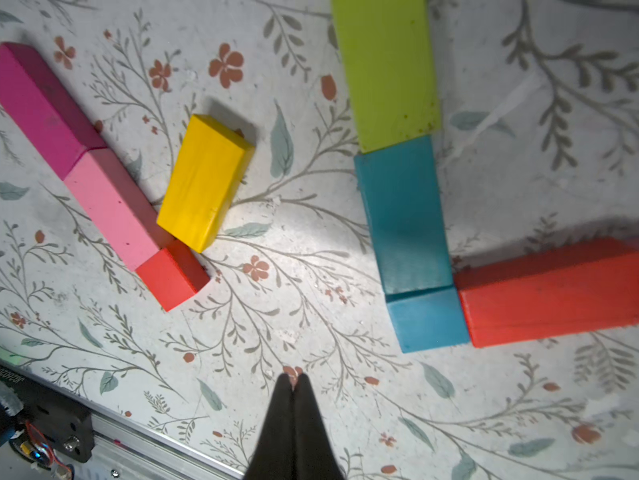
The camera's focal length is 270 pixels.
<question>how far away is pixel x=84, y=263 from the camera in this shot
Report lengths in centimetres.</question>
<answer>I'd say 17.3 centimetres.</answer>
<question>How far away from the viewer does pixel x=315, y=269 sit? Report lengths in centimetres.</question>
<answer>Roughly 14.6 centimetres.</answer>
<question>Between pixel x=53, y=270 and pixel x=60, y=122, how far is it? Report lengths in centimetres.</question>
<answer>approx 11.4 centimetres</answer>
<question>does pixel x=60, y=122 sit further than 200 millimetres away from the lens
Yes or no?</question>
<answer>no</answer>
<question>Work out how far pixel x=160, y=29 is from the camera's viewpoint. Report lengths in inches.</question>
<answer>Its depth is about 4.6 inches.</answer>
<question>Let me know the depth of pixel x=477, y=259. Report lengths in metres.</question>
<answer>Roughly 0.130 metres from the viewpoint.</answer>
